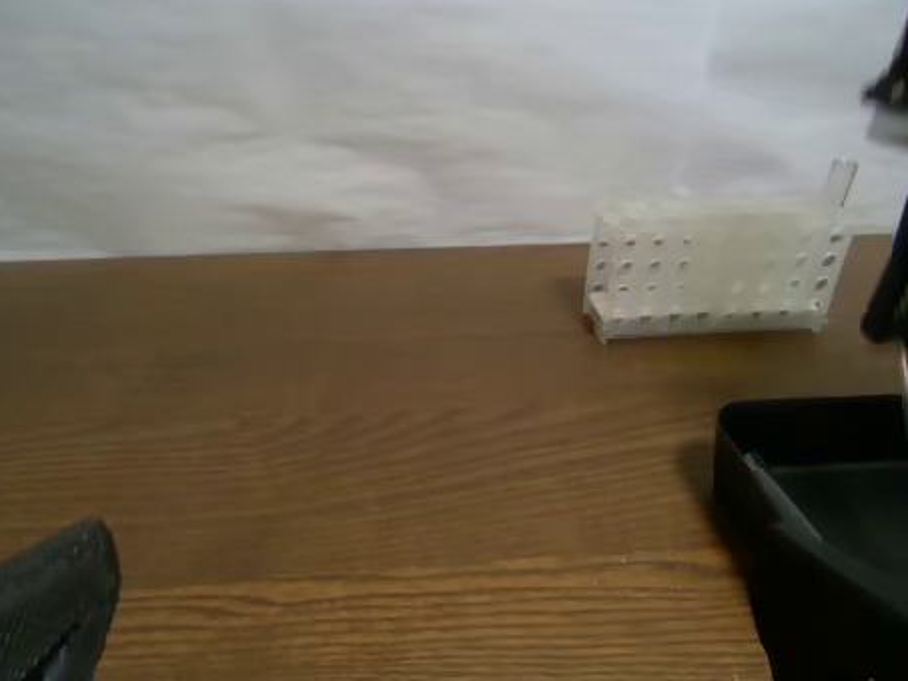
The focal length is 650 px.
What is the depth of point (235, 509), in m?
0.339
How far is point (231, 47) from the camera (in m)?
0.540
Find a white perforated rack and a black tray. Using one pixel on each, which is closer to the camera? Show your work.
White perforated rack: pixel (712, 271), depth ≈ 46.5 cm
Black tray: pixel (880, 607), depth ≈ 7.2 cm
Compare the depths: 7.2 < 46.5
Answer: black tray
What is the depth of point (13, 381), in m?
0.441
